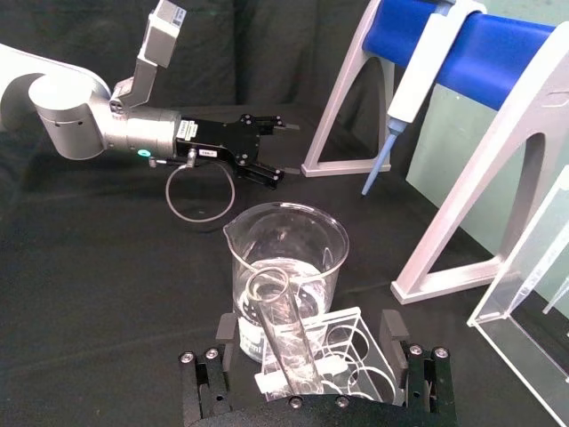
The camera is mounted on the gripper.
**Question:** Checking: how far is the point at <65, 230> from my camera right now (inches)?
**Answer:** 16.9 in

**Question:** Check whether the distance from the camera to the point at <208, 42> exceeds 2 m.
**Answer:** no

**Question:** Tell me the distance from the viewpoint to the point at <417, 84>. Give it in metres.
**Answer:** 0.358 m

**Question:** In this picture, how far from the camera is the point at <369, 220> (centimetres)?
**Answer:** 50.7 cm

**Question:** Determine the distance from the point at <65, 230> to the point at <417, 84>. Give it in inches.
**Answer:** 17.4 in

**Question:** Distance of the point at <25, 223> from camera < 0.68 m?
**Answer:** yes

